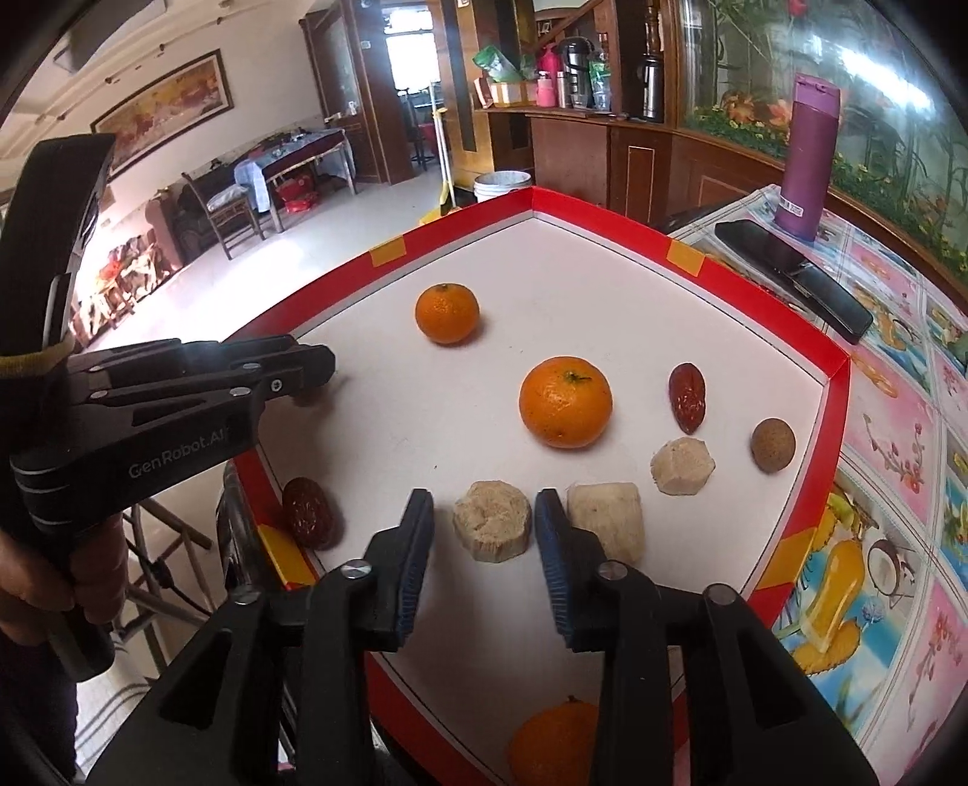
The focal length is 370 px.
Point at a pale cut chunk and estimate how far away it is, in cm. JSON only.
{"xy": [491, 528], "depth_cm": 11.5}
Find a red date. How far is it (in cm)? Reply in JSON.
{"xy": [688, 398], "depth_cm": 14.2}
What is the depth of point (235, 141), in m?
2.77
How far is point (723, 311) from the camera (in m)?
0.19
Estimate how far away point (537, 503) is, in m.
0.12
